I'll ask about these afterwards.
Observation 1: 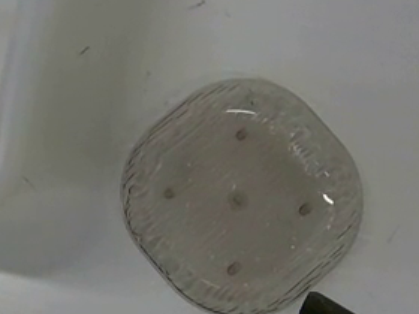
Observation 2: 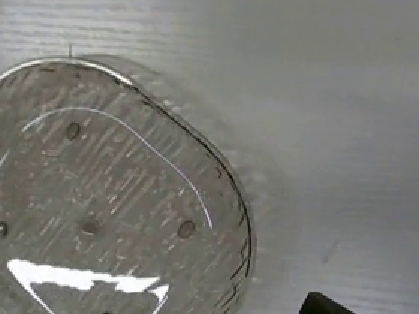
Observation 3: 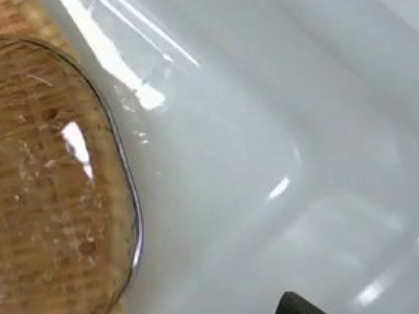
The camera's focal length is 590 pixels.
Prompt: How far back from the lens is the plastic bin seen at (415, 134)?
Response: About 0.281 m

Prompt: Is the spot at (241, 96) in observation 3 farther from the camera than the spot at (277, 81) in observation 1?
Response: No

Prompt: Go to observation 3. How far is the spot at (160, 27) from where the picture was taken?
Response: About 0.279 m

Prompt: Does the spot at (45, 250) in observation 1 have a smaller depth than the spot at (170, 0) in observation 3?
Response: No

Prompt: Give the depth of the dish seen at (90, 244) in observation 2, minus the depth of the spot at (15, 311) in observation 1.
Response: -0.101 m

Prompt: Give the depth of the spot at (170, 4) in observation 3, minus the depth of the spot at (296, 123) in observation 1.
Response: -0.130 m

